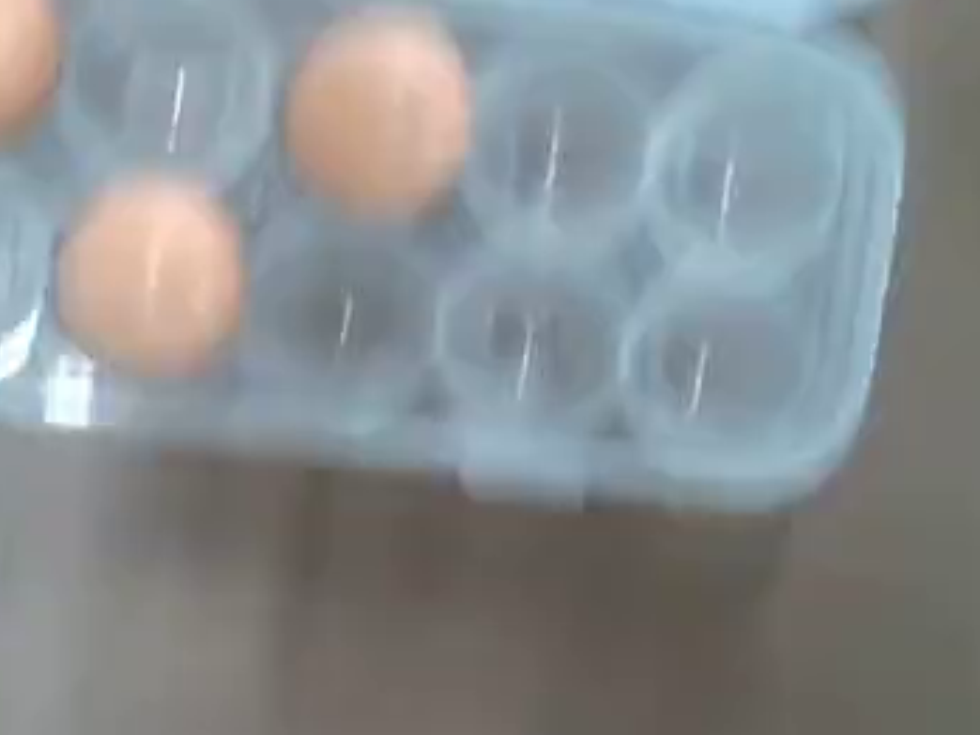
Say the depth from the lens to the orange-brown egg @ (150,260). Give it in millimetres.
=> approx. 231 millimetres
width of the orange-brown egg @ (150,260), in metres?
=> approx. 0.040 metres
